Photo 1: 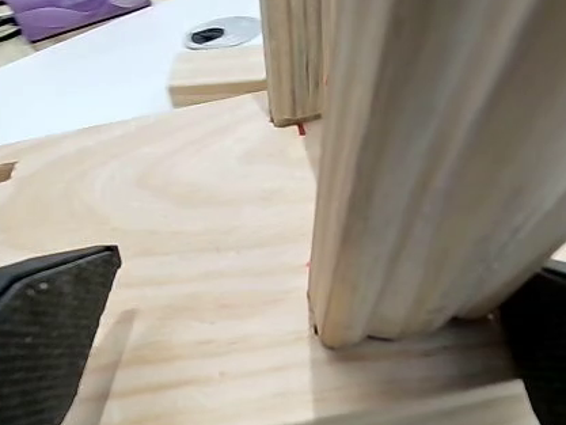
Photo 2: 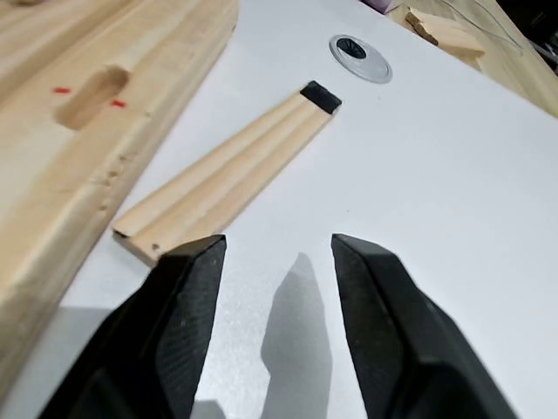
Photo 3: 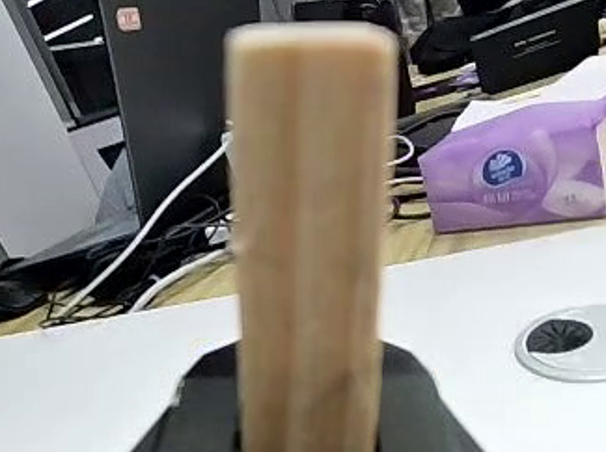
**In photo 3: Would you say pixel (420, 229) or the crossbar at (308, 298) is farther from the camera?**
pixel (420, 229)

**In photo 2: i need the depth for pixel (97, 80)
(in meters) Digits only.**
0.105

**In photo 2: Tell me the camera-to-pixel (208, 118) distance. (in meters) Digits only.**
0.137

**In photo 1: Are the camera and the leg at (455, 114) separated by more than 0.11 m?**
Nope

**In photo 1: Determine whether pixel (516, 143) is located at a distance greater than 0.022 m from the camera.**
Yep

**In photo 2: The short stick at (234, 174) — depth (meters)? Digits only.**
0.122

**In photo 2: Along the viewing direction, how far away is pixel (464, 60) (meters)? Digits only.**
0.327

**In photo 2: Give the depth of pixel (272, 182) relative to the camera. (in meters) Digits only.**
0.132

